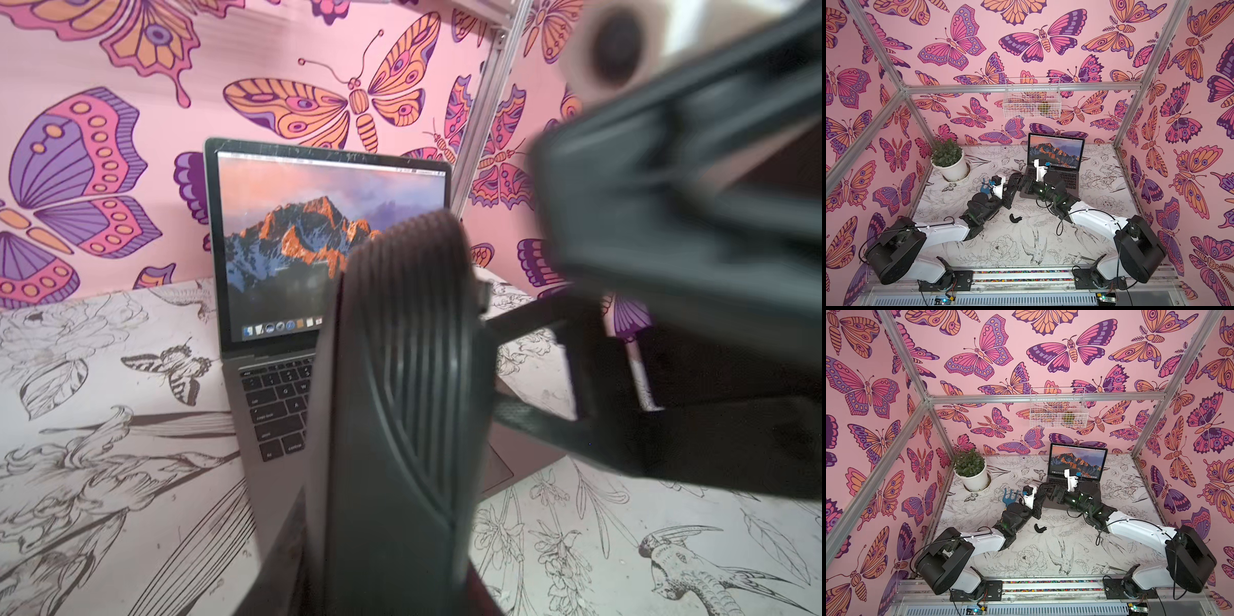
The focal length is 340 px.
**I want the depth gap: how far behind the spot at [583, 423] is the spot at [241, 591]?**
7.9 centimetres, approximately.

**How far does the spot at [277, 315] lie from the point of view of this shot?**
36.1 centimetres or so.

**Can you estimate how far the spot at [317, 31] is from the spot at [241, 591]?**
I get 56.6 centimetres.

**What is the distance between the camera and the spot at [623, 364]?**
Roughly 13.8 centimetres from the viewpoint.

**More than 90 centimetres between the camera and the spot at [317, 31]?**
no

